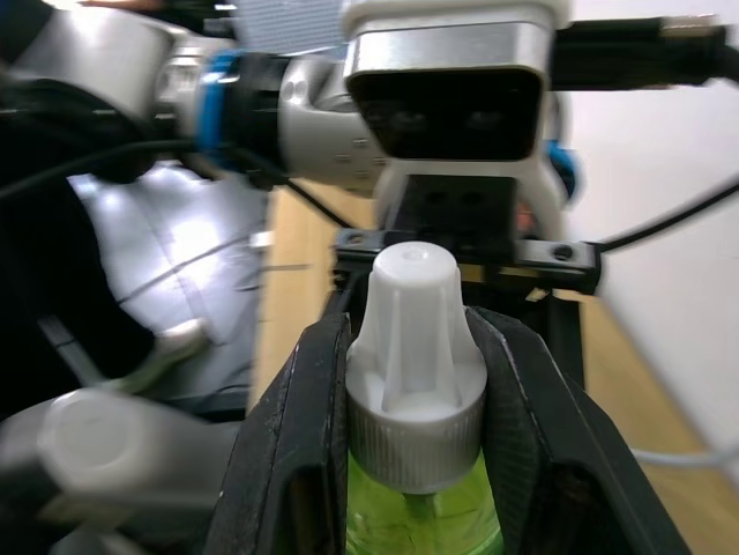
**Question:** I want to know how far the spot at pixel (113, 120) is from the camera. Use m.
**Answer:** 0.206 m

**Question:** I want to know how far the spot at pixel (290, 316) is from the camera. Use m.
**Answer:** 0.411 m

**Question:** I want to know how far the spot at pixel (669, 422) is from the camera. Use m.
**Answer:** 0.300 m

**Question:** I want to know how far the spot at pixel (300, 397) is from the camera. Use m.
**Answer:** 0.069 m

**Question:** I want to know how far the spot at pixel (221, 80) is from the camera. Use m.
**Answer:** 0.202 m

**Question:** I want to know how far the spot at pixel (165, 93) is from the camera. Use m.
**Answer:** 0.213 m

